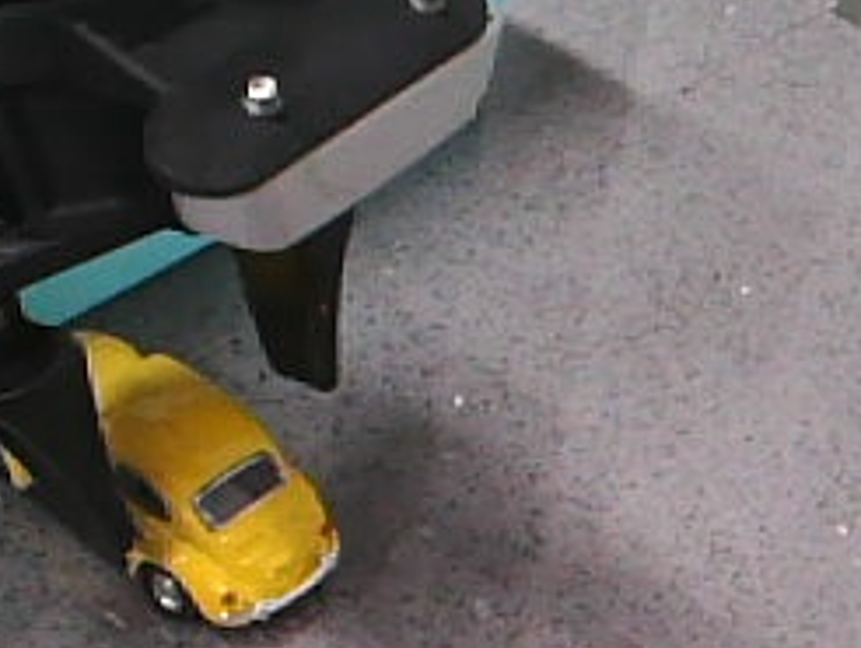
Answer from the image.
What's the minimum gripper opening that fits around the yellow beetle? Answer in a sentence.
I'd estimate 40 millimetres.
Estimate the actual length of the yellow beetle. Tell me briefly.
Somewhere around 67 millimetres.
